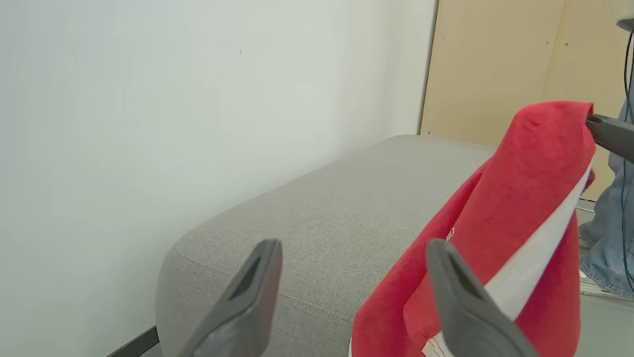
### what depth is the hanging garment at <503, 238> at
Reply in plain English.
0.233 m or so.

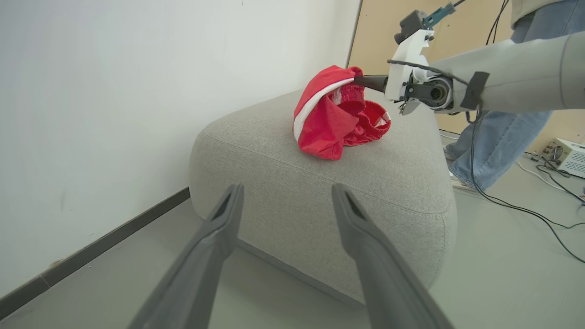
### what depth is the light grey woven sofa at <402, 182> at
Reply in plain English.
0.371 m or so.

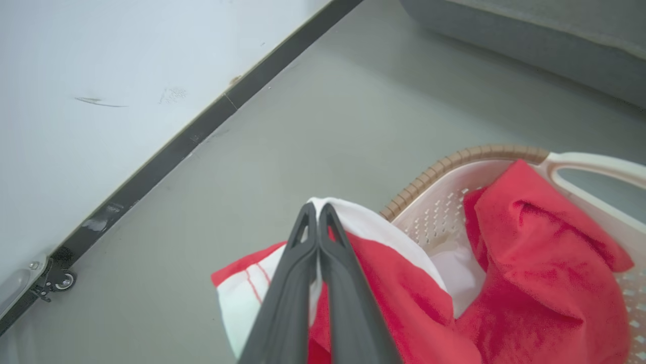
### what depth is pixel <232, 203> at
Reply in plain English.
0.445 m or so.

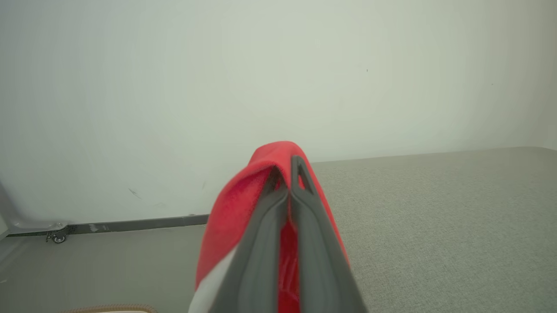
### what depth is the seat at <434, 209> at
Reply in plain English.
0.387 m or so.

